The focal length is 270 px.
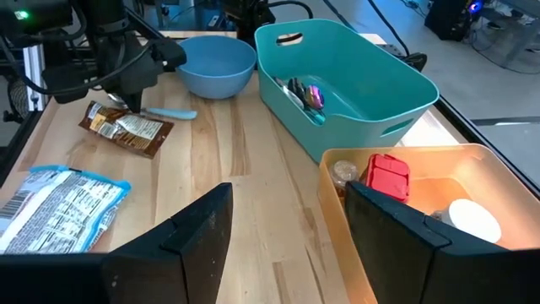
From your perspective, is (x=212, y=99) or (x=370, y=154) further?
(x=212, y=99)

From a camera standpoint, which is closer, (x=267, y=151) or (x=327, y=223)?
(x=327, y=223)

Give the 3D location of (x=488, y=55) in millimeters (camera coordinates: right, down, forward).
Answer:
(2268, -973, 2803)

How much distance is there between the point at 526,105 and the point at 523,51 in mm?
937

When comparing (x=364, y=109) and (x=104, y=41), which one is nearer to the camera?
(x=104, y=41)

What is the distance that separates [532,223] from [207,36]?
0.58m

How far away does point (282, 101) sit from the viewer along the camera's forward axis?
0.44 m

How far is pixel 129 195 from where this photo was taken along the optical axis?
0.35 metres

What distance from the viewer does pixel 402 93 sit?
435mm

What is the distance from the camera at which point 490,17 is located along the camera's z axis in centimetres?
294.1

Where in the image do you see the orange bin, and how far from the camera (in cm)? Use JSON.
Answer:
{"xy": [434, 191], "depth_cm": 40.9}

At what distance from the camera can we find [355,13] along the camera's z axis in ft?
10.77

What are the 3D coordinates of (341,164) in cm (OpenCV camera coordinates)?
(9.3, 1.8, 35.0)

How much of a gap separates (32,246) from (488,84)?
3132 mm

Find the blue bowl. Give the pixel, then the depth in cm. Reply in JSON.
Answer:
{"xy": [215, 62], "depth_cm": 53.6}

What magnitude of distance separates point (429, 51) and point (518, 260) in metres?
3.30

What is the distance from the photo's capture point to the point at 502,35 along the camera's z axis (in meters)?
2.83

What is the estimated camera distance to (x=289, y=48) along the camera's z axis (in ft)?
1.70

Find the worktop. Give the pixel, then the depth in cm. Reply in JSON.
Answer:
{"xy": [254, 170], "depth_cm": 40.4}

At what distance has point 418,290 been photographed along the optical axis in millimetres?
63
